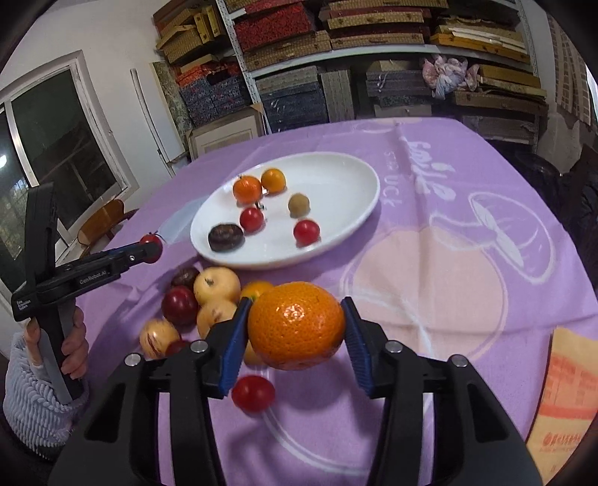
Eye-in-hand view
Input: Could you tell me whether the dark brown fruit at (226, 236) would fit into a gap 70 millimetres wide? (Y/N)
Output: Y
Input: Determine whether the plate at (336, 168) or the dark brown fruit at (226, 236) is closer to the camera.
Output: Pretty sure it's the dark brown fruit.
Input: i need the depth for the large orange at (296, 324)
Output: Depth: 0.094 metres.
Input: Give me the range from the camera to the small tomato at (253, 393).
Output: I'd say 0.125 metres.
